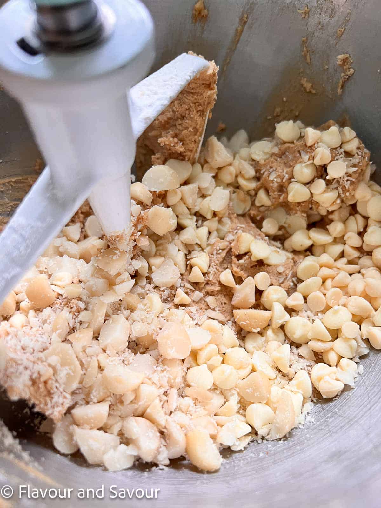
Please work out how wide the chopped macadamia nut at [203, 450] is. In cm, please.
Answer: 1.0 cm.
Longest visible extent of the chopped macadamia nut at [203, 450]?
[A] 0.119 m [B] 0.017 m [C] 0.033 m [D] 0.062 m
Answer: [B]
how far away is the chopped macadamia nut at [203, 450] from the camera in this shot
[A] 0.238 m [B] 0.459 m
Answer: [A]
